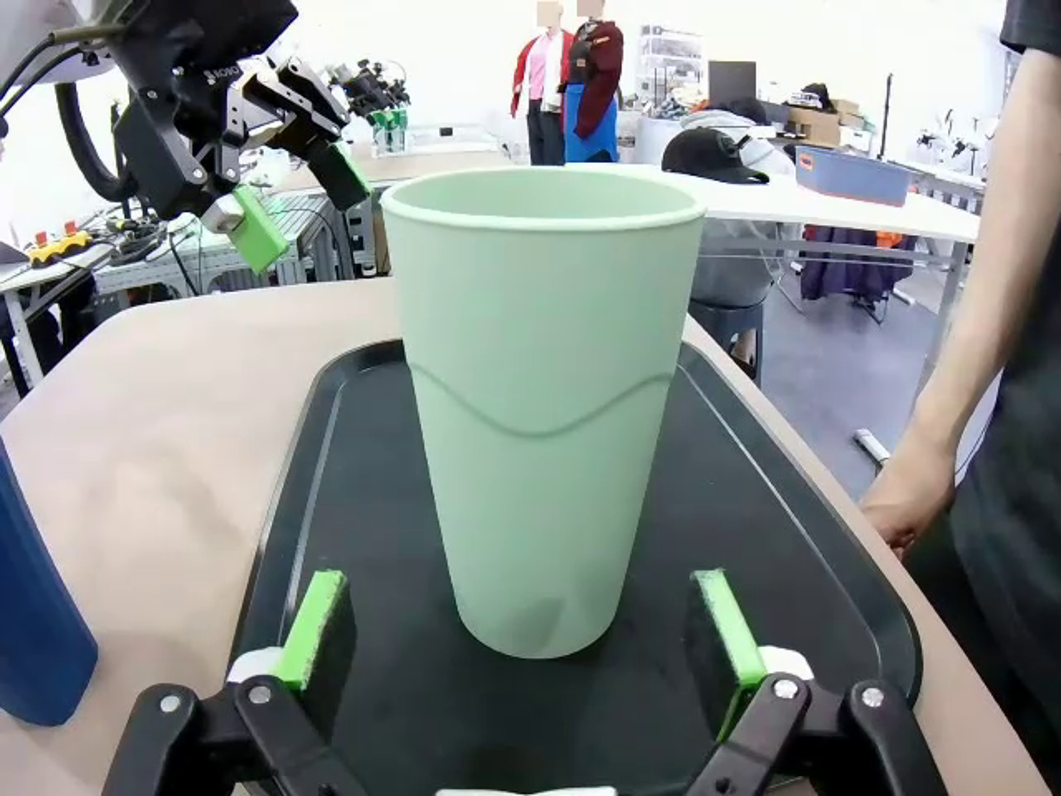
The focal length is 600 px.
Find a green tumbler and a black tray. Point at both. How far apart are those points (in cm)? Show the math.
Green tumbler: at (542, 277), depth ≈ 12.6 cm
Black tray: at (440, 712), depth ≈ 18.8 cm
Difference in the image plane ≈ 13.7 cm
Depth difference = 18.8 - 12.6 = 6.2 cm
Straight-line distance = √(difference in the image plane² + depth difference²) = √(13.7² + 6.2²) = 15.0 cm
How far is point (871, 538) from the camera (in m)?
0.262
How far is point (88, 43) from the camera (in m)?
0.197
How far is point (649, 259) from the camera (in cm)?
13.1
